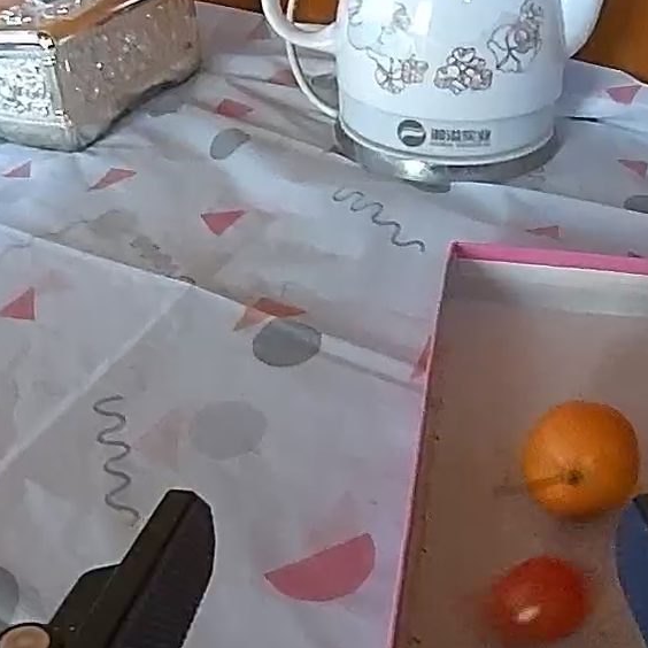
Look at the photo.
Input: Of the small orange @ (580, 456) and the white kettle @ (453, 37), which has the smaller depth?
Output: The small orange.
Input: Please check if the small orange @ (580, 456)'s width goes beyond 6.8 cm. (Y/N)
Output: N.
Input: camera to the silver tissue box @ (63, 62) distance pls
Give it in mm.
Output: 423 mm.
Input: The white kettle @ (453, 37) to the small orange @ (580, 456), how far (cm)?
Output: 25.3 cm.
